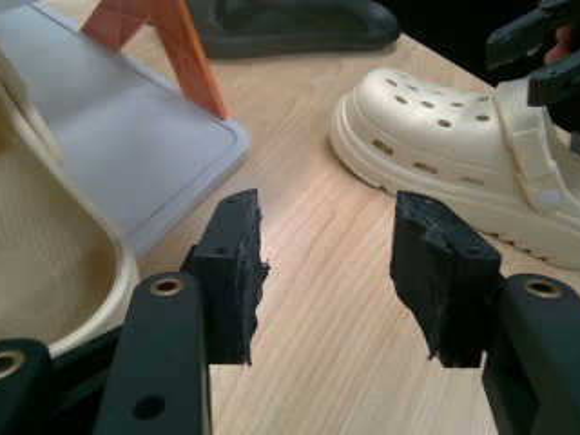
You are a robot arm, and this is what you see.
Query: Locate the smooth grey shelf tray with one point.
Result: x=129, y=136
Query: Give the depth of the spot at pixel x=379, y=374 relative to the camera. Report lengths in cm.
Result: 22.8 centimetres.
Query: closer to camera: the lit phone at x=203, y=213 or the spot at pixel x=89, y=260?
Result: There isn't a lit phone in this view.
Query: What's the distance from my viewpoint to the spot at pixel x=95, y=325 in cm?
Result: 14.0 centimetres.
